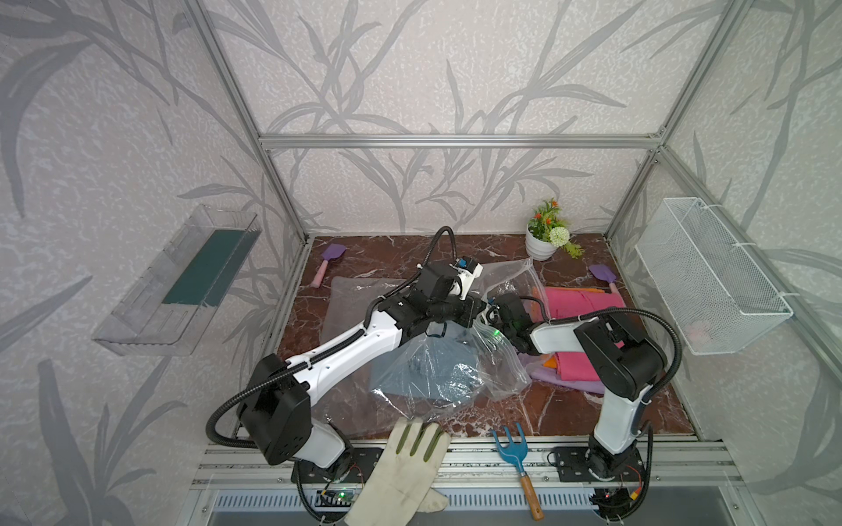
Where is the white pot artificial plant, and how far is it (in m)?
(547, 230), 1.030 m
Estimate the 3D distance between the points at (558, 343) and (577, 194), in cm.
69.0
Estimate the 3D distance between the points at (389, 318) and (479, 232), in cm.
78.2
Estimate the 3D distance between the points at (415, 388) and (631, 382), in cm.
47.2
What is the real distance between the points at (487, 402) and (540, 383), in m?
0.15
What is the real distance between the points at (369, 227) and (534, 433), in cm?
88.2
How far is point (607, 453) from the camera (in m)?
0.64
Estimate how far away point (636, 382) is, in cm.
49.6
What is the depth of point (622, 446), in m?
0.62
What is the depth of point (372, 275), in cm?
112.2
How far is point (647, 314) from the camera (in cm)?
51.1
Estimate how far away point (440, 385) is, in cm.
79.5
